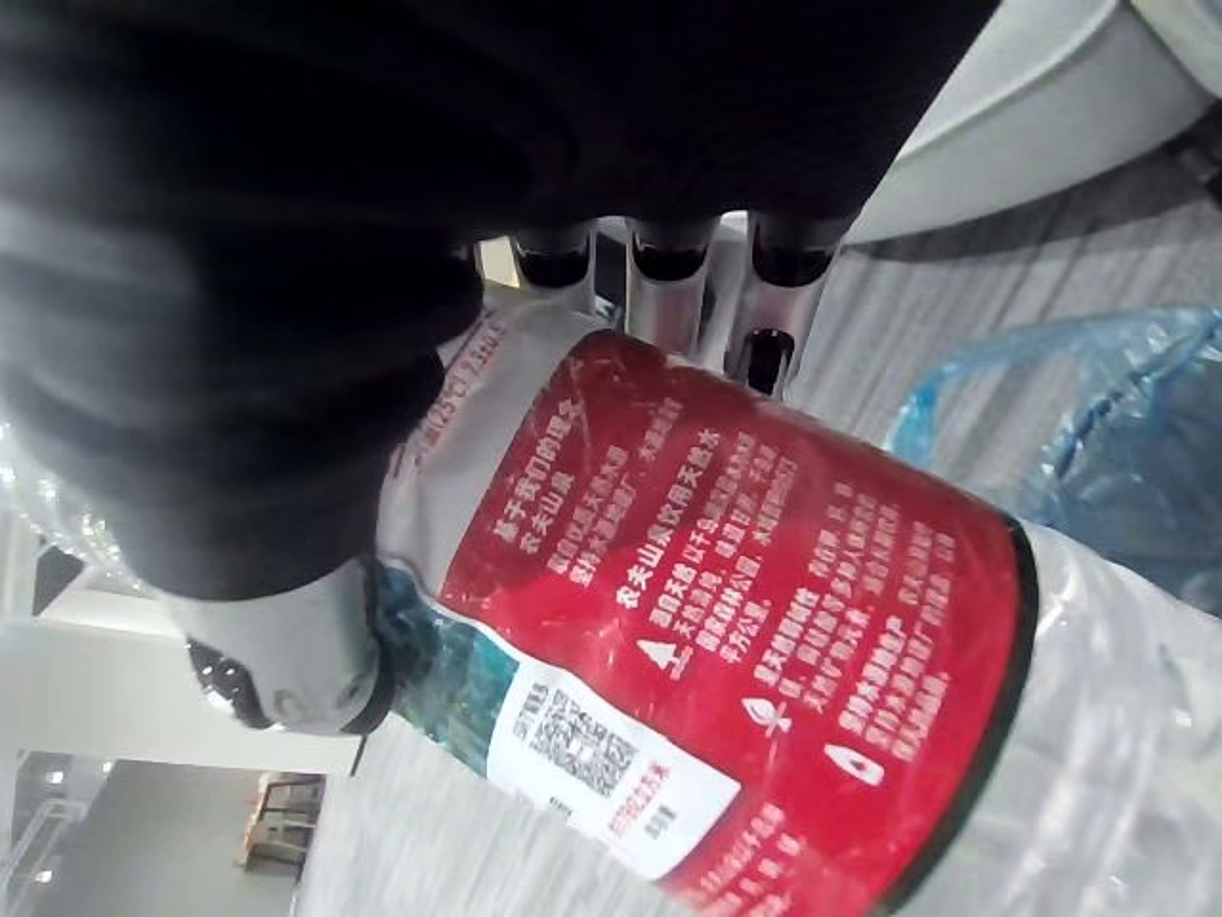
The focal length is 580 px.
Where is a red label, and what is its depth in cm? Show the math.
Pixel: (774, 593)
Opposite edges: (471, 522), (968, 770)
Size in pixels = sqrt((968 - 471)^2 + (770 - 522)^2) = 555 px
Actual size ≈ 7.1 cm
Depth = focal length * actual size / size in pixels = 580 * 7.1 / 555 = 7.4 cm
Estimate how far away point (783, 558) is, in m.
0.079
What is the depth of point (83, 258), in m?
0.040
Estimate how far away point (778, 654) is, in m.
0.075
